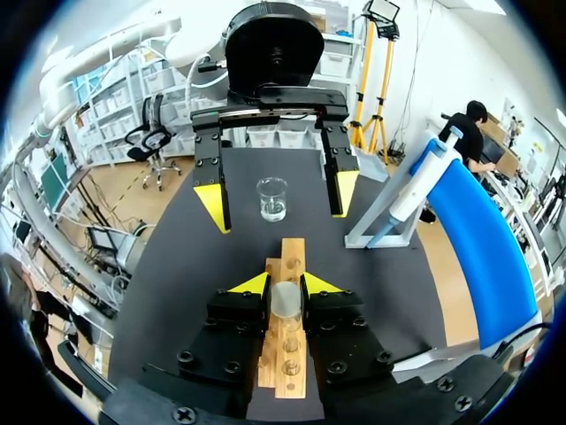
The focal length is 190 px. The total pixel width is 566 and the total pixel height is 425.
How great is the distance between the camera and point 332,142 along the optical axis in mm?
145

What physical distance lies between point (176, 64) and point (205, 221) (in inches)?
13.90

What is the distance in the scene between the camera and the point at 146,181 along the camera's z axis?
5.861 feet

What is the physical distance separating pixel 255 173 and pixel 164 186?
1680mm

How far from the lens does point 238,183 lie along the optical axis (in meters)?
0.531

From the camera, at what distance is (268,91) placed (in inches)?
5.11

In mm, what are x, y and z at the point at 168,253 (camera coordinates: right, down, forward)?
(-270, 108, 355)

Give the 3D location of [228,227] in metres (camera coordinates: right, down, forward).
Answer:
(-0.043, 0.016, 0.132)

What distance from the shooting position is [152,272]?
316 millimetres

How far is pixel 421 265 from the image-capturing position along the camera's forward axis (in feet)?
1.099

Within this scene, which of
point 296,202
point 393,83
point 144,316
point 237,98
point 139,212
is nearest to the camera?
point 237,98

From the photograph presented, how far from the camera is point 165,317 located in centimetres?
25.3

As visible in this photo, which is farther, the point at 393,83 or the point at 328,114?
the point at 393,83

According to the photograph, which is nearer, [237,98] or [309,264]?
[237,98]

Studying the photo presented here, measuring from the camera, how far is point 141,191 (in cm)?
165.9

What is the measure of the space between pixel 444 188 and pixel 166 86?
2.289 m

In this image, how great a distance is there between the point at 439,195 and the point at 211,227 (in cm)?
44.3
